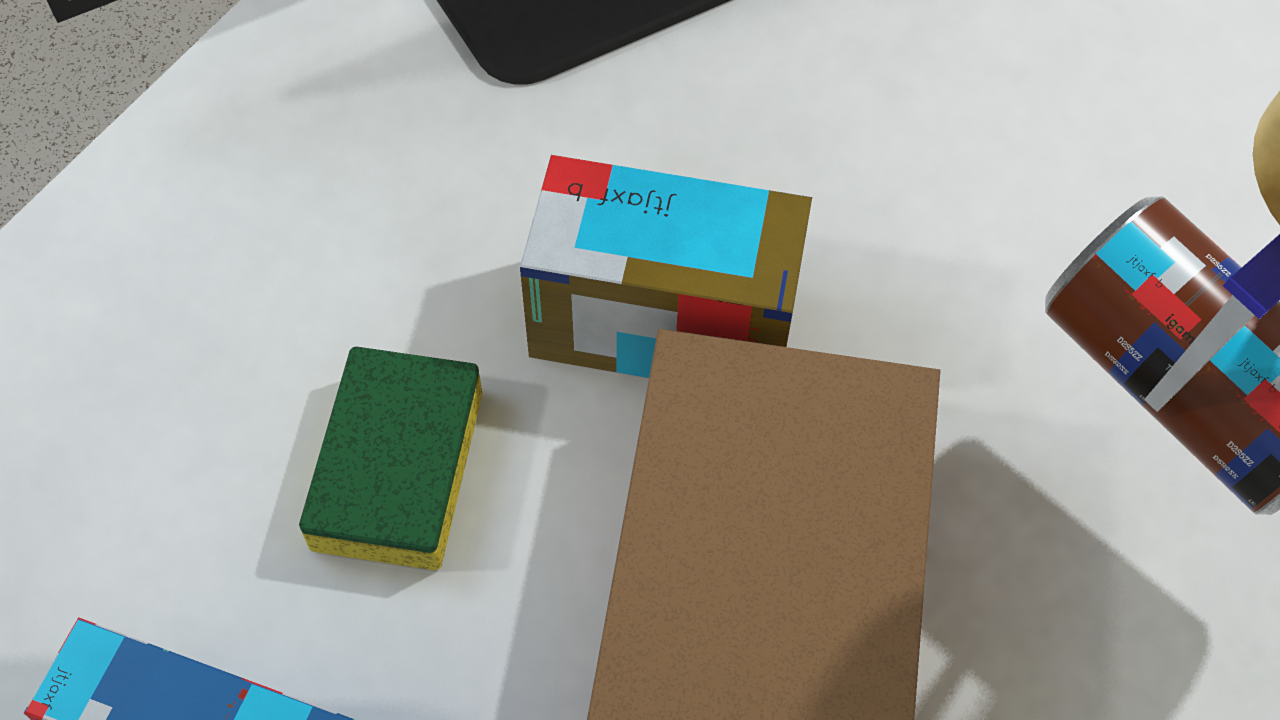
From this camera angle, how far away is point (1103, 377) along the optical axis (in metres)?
0.755

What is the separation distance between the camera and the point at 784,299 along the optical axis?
26.74 inches

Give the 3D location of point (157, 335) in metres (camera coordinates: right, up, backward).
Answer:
(-0.235, 0.012, -0.761)

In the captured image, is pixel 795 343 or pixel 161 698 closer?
pixel 161 698

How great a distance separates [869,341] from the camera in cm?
76.4

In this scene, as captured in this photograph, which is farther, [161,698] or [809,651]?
[809,651]

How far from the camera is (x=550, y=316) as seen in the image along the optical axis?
2.358 ft

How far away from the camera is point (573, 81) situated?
2.766ft

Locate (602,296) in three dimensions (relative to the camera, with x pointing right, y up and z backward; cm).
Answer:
(-1.7, 2.8, -69.5)

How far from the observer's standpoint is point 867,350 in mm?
761

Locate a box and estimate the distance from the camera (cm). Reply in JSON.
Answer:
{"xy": [655, 263], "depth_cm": 68.8}

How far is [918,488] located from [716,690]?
122 mm

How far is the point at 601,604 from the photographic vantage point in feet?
2.277

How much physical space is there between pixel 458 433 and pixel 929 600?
0.224 meters

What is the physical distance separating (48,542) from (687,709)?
0.309 meters

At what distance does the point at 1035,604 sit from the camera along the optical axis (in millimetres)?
696

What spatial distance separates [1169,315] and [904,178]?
0.779 feet

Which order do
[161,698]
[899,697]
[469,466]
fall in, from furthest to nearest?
[469,466]
[899,697]
[161,698]
